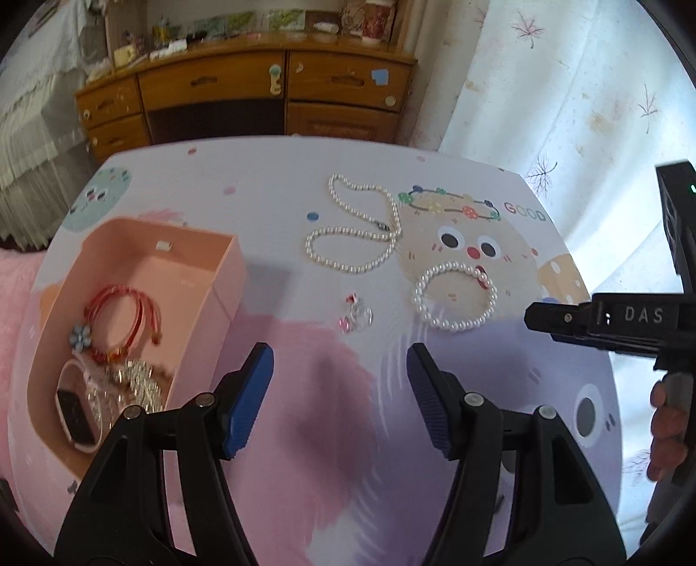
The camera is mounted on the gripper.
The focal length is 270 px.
Q1. How far is the spot at pixel 218,426 from me, looking through this camera? I need it in centimetres.
A1. 6.5 centimeters

Q2. Can you tell how far the spot at pixel 482,196 is from the camera? I need it in centimetres.
A2. 29.3 centimeters

Q3. How far off is the spot at pixel 490,250 from whoever took this picture? I need it in centimetres.
A3. 24.0 centimeters

Q4. In the actual world, the spot at pixel 218,426 is how far from the spot at pixel 315,174? I need it in centimetres.
A4. 25.2 centimeters

